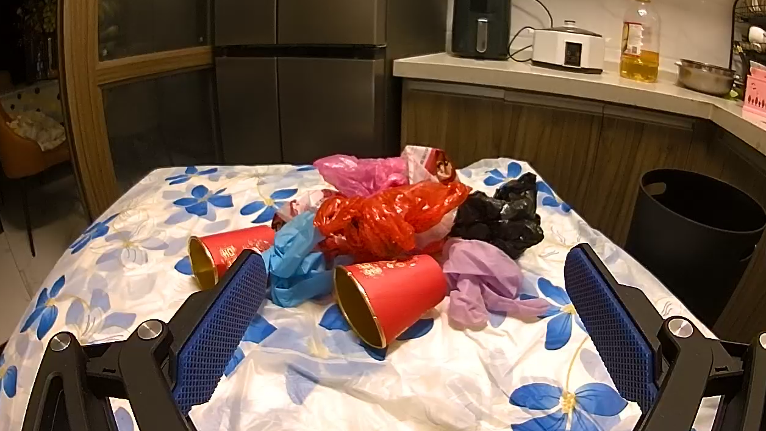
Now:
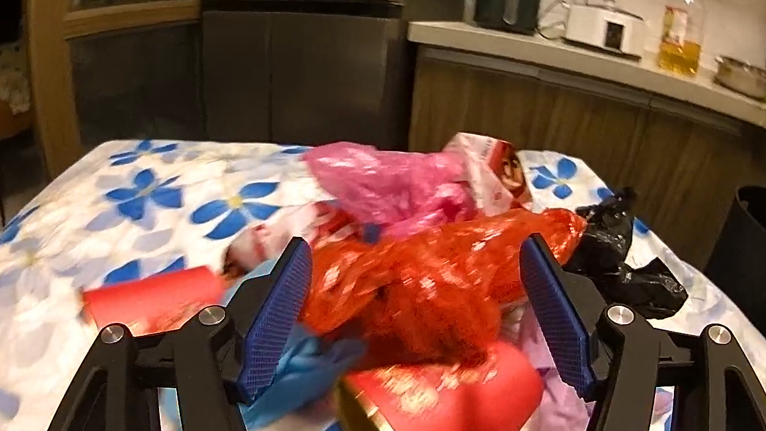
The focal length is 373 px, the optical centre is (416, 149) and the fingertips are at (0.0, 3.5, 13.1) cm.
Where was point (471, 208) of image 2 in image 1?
[409, 186]
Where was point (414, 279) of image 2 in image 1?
[370, 214]
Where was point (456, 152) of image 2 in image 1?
[403, 157]
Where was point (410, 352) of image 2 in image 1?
[373, 255]
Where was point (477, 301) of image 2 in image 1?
[399, 222]
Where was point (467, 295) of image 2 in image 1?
[394, 219]
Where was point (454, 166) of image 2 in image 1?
[400, 164]
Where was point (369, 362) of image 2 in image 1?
[352, 265]
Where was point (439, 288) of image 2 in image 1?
[381, 216]
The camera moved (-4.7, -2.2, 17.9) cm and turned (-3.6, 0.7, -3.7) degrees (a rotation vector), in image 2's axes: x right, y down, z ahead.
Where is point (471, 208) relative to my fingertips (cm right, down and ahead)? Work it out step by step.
Match in image 1: (409, 186)
Lens distortion: small
With the camera's turn undone = (409, 186) rotated by (3.6, -0.7, 3.7) degrees = (403, 162)
Parallax in x = 403 - 471 = -68 px
Pixels from centre = 403 - 416 = -13 px
Depth = (focal length × move right - pixels from centre × move ahead) / parallax = (373 × (-4.7) - (-13) × 17.9) / (-68) = (-1753.1 - (-232.7)) / (-68) = -1520.4 / (-68) = 22.4 cm
Right of the camera = (x - centre x) × depth / focal length = (471 - 416) × 22.4 / 373 = 3.3 cm
Down from the camera = (y - centre y) × depth / focal length = (208 - 149) × 22.4 / 373 = 3.5 cm
Offset = (right, down, depth) - fingertips = (3.3, 3.5, 22.4) - (0.0, 3.5, 13.1) = (3.3, 0.0, 9.3) cm
Between the fingers? no
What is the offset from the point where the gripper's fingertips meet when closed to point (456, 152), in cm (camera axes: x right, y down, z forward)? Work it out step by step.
Match in image 1: (403, 157)
Lens distortion: small
With the camera's turn undone = (403, 157) rotated by (3.6, -0.7, 3.7) degrees = (399, 133)
Parallax in x = 399 - 456 = -57 px
Pixels from centre = 399 - 416 = -17 px
Depth = (focal length × move right - pixels from centre × move ahead) / parallax = (373 × (-4.7) - (-17) × 17.9) / (-57) = (-1753.1 - (-304.3)) / (-57) = -1448.8 / (-57) = 25.4 cm
Right of the camera = (x - centre x) × depth / focal length = (456 - 416) × 25.4 / 373 = 2.7 cm
Down from the camera = (y - centre y) × depth / focal length = (152 - 149) × 25.4 / 373 = 0.2 cm
Offset = (right, down, depth) - fingertips = (2.7, 0.2, 25.4) - (0.0, 3.5, 13.1) = (2.7, -3.3, 12.3) cm
Between the fingers? no
